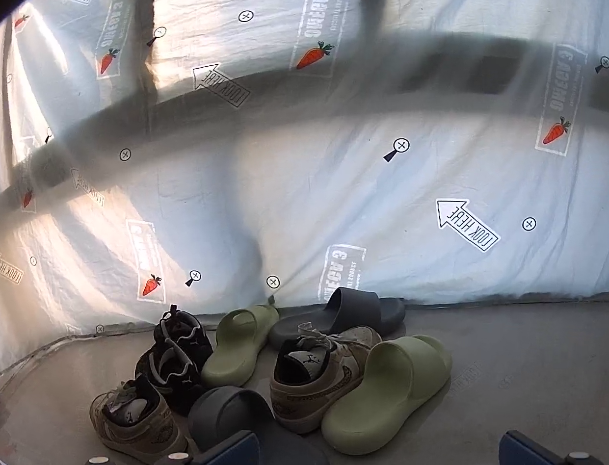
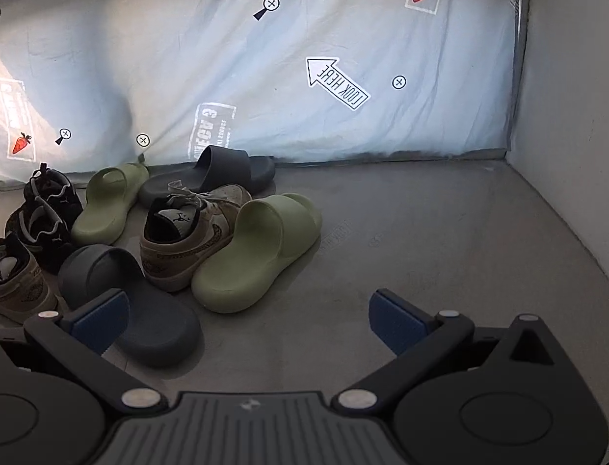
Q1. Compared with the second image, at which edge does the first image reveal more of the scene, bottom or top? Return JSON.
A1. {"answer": "top"}

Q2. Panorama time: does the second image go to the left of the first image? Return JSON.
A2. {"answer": "no"}

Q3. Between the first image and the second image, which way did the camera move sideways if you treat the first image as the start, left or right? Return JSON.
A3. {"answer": "right"}

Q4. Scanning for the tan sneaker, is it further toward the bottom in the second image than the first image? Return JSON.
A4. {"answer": "no"}

